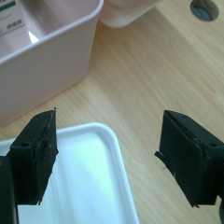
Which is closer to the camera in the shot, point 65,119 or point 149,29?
point 65,119

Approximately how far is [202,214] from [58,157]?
186mm

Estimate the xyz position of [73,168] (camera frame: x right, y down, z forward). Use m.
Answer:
(-0.047, 0.068, 0.242)

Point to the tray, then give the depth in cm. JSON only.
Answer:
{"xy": [95, 186], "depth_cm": 24.1}

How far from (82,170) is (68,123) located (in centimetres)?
6.1

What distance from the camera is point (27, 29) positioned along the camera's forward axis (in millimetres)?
282

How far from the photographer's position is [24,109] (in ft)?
0.776

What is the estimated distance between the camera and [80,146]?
251mm

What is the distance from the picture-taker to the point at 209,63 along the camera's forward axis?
32.0 cm

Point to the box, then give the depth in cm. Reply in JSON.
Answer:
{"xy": [25, 88], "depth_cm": 19.1}

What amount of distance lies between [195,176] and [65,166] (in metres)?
0.190

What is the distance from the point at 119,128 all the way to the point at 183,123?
180 mm

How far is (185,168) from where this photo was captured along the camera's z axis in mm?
83

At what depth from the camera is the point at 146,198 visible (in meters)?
0.247

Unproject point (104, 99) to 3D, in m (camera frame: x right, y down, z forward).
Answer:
(-0.010, -0.017, 0.274)

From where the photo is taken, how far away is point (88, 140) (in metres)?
0.254

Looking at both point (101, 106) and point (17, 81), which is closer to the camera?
point (17, 81)

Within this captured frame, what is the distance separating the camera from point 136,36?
1.022ft
